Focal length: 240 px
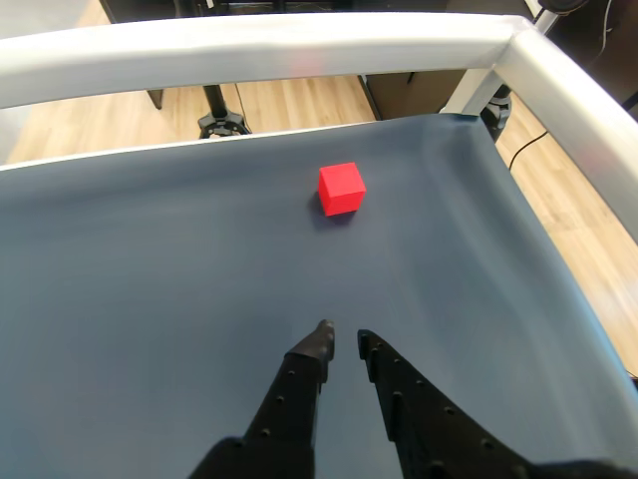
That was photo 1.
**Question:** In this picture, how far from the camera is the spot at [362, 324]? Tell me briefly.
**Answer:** The depth at the spot at [362, 324] is 216 millimeters.

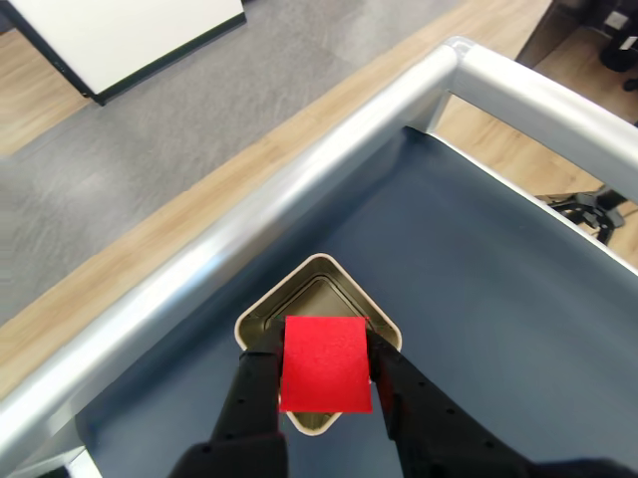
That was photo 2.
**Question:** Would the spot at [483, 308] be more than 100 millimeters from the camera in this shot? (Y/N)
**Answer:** Y

